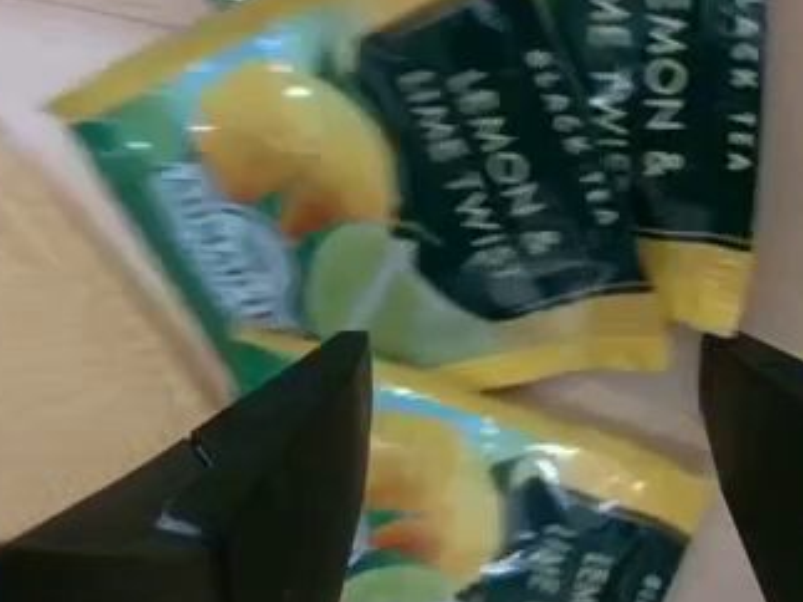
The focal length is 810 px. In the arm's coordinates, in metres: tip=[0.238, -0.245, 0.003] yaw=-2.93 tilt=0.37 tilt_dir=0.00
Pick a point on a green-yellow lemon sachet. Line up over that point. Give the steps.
Green-yellow lemon sachet: at (344, 152)
Where the gripper would land: (572, 353)
Error right in the picture ≈ -0.032 m
Error up in the picture ≈ 0.029 m
Picture right, in the arm's axes = (cos(yaw), sin(yaw)) = (cos(-2.93), sin(-2.93)) = (-0.978, -0.210)
Picture up, in the arm's axes = (-sin(yaw), cos(yaw)) = (0.210, -0.978)
Move = error right × picture right + error up × picture up = -0.032 × (-0.978, -0.210) + 0.029 × (0.210, -0.978) = (0.037, -0.022) m
Goal = tip + move = (0.238, -0.245) + (0.037, -0.022) = (0.275, -0.267) m
Length of the move = √(0.037² + (-0.022)²) = 0.043 m
Lined up already (within 0.02 m)? 0.043 ≥ 0.02, so no
